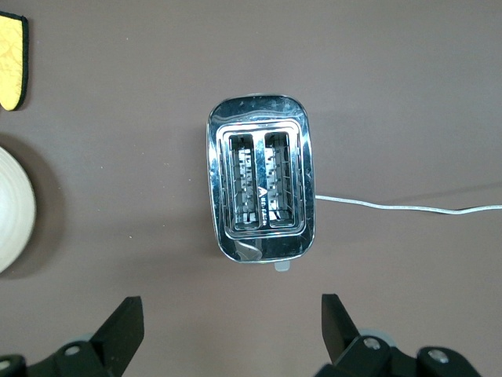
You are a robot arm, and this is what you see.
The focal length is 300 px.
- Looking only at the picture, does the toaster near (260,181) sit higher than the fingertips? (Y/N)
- Y
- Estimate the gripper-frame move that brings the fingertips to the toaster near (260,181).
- 2.5 cm right, then 3.8 cm up, then 28.6 cm forward
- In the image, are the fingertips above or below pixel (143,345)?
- above
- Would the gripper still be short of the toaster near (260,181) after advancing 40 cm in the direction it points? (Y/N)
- N
